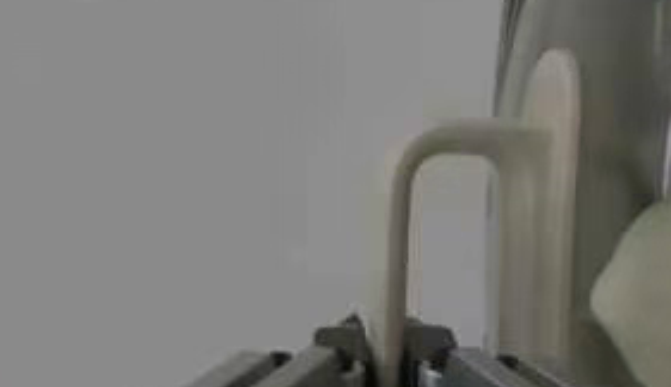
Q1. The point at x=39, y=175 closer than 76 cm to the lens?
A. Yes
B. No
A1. A.

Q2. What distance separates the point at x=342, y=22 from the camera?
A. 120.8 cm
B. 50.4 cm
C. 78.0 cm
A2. B.

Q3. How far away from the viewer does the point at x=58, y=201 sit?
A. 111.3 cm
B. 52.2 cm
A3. B.

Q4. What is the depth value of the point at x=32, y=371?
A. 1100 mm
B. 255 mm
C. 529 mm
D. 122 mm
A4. C.

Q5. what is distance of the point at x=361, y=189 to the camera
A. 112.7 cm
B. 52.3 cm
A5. B.

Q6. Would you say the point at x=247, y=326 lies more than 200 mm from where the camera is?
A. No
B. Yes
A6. B.

